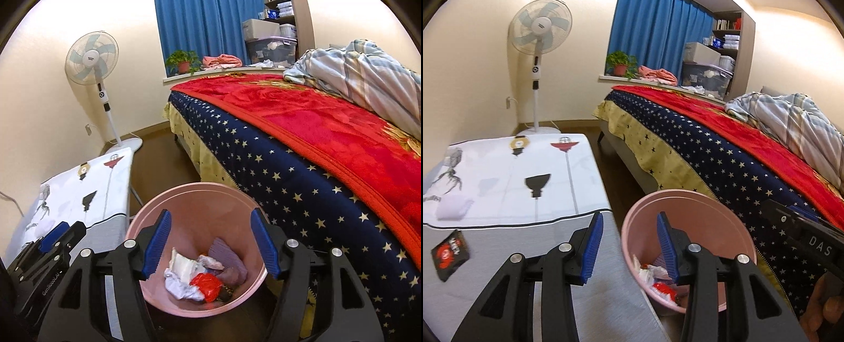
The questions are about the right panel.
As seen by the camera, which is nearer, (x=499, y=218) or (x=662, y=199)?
(x=499, y=218)

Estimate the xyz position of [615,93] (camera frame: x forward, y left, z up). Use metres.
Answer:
(0.911, 0.102, 0.455)

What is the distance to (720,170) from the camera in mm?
324

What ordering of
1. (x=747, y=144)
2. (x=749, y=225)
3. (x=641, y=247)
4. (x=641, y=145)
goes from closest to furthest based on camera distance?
(x=749, y=225) < (x=747, y=144) < (x=641, y=247) < (x=641, y=145)

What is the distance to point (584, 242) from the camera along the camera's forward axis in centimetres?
8.0

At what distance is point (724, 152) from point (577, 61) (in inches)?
54.30

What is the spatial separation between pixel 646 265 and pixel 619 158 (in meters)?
0.83

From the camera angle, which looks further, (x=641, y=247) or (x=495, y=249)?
(x=641, y=247)

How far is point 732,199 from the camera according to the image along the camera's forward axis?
30.1 cm

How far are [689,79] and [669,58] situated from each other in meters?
0.43

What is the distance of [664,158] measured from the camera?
1.616ft

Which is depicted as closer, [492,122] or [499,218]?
[499,218]

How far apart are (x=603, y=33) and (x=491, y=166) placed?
1419 mm

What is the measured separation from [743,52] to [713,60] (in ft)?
1.79

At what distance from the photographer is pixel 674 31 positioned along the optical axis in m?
1.76

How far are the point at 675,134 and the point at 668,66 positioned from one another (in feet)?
7.21

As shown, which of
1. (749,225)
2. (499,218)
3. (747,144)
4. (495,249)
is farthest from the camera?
(747,144)

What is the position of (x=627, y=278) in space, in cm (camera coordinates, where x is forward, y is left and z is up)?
(16.7, 0.6, -12.5)

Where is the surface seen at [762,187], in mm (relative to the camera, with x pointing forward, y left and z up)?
(238, -233, -29)

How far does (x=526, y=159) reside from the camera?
340 millimetres

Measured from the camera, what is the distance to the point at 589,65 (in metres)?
1.21

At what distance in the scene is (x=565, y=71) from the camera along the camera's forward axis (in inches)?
45.31

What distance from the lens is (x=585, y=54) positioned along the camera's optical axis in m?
1.14
